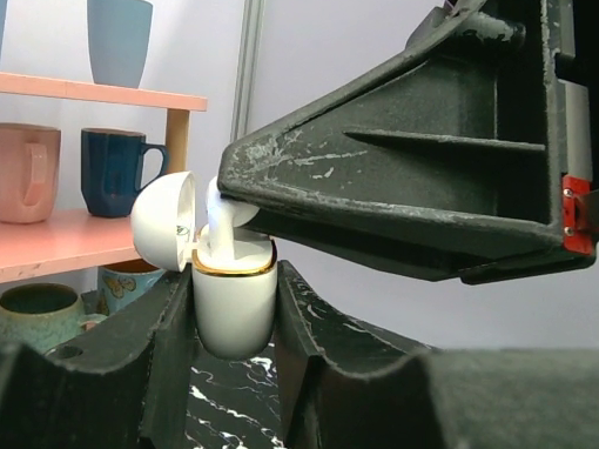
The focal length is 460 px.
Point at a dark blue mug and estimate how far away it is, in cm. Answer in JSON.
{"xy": [113, 154], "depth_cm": 57.3}
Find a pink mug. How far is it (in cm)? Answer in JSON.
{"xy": [21, 149], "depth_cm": 49.4}
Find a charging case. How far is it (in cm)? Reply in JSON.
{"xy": [233, 260], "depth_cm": 11.4}
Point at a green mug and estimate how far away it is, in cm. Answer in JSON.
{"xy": [42, 316], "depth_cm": 49.1}
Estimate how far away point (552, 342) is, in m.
0.727
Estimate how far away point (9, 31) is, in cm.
63.2
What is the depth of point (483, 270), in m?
0.137
